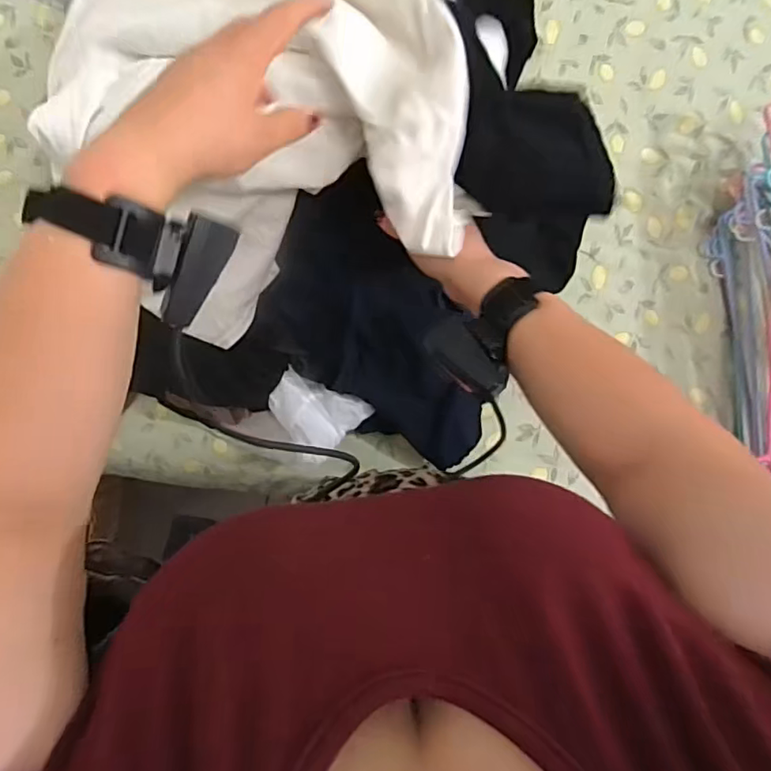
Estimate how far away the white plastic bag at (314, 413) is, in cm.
71.0
